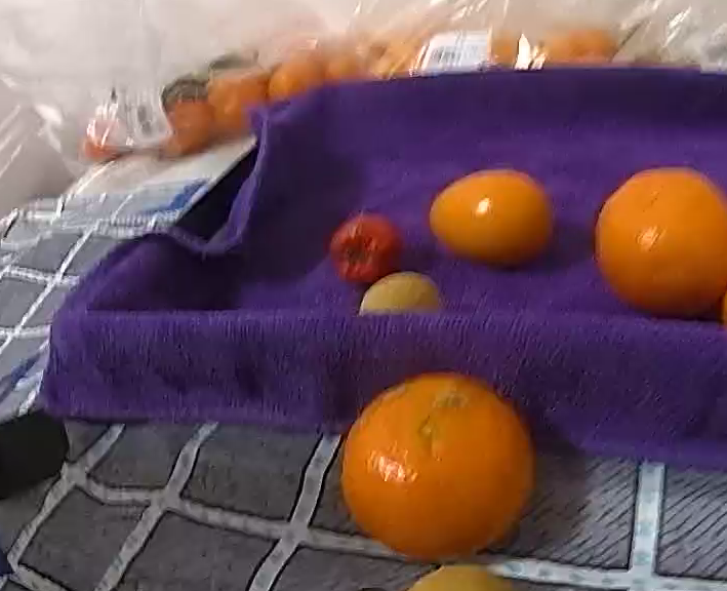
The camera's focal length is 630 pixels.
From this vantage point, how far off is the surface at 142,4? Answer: Roughly 12.8 inches from the viewpoint.
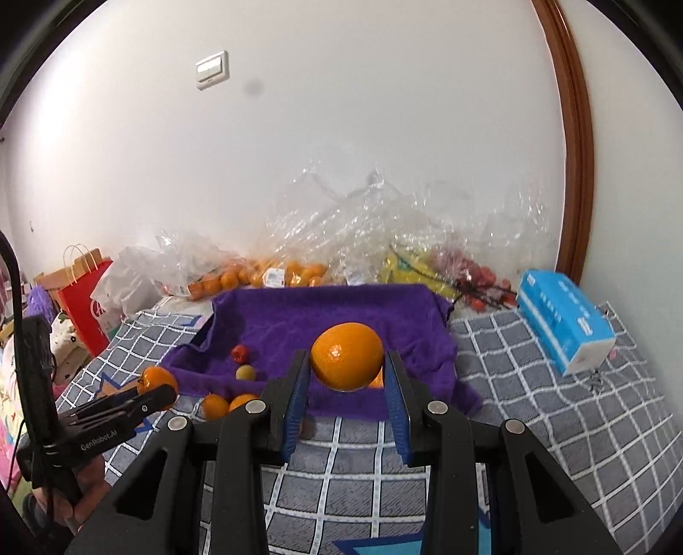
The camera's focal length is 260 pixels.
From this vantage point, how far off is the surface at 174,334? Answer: Roughly 15.3 inches from the viewpoint.
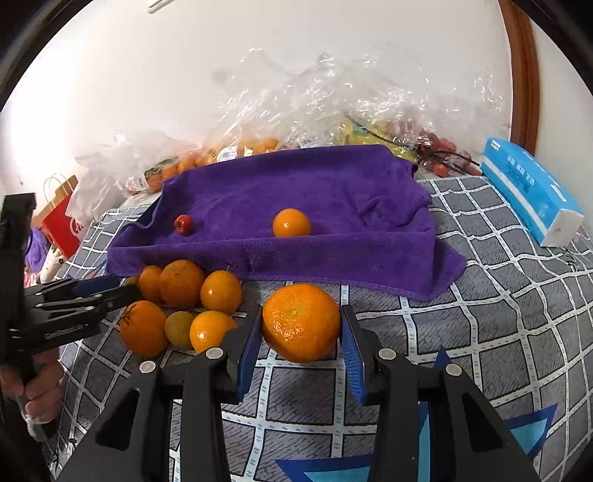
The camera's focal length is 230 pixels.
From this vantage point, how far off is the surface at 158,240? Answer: Roughly 10.1 inches from the viewpoint.
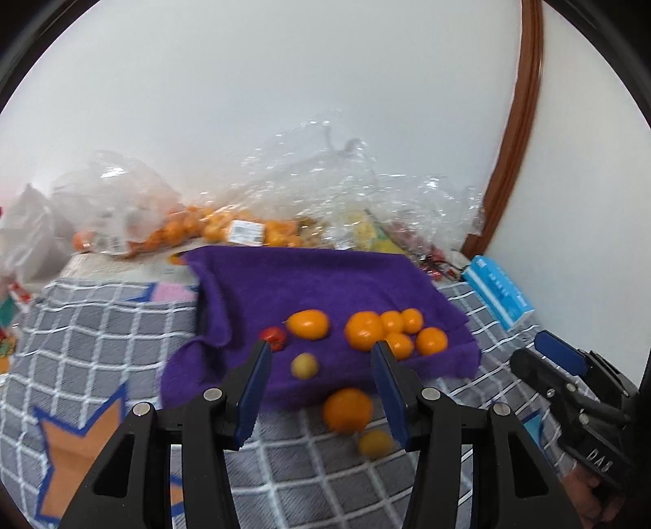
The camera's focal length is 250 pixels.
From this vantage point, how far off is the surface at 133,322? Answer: Roughly 8.6 inches from the viewpoint.
